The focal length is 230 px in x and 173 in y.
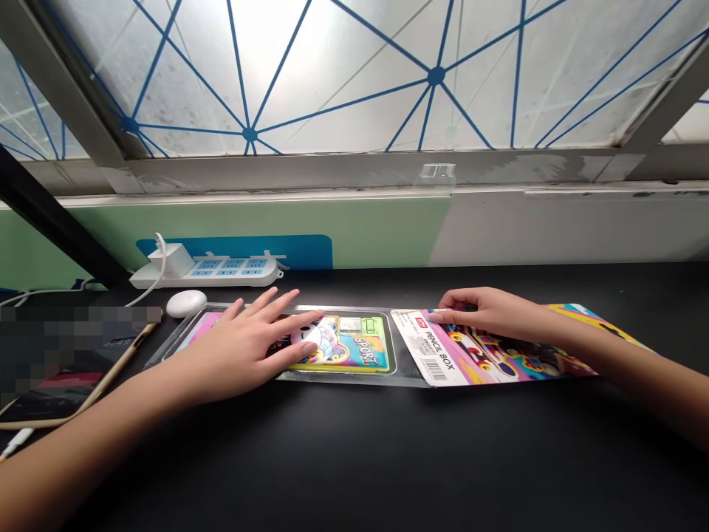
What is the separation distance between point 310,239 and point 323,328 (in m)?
0.21

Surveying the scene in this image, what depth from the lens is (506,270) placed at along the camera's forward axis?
1.534 feet

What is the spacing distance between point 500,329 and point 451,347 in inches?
2.19

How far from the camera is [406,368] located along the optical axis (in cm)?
23.5

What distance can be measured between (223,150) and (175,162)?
0.09m

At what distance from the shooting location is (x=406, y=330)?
276 mm

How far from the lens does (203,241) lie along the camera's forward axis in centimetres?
39.1

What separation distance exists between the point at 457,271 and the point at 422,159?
271mm

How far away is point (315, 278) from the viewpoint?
46.6 cm

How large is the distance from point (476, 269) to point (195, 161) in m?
0.55

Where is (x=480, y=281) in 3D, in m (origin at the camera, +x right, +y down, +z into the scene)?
(0.235, 0.039, 0.471)

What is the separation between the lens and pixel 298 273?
1.615ft

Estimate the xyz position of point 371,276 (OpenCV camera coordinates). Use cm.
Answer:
(3.3, 2.9, 49.1)

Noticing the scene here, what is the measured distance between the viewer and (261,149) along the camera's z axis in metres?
0.35

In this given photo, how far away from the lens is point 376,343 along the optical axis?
256 mm

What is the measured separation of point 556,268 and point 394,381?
42.4 cm

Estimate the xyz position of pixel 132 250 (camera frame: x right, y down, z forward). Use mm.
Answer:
(-404, -37, 381)

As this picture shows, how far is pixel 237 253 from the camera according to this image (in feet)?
1.34
